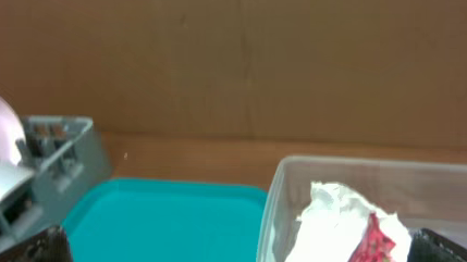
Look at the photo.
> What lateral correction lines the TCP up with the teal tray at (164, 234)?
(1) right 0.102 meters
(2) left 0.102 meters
(2)
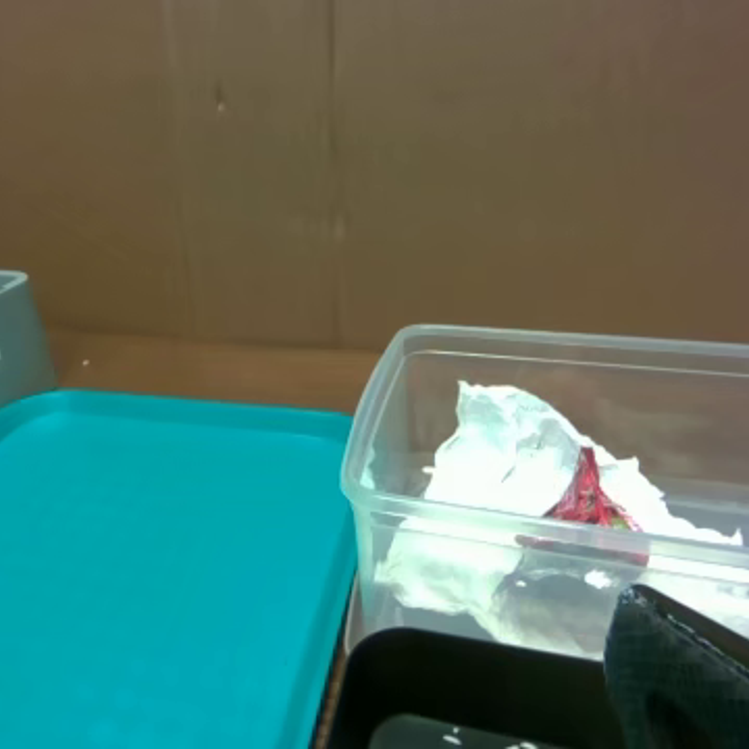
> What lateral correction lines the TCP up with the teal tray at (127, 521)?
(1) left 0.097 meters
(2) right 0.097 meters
(1)
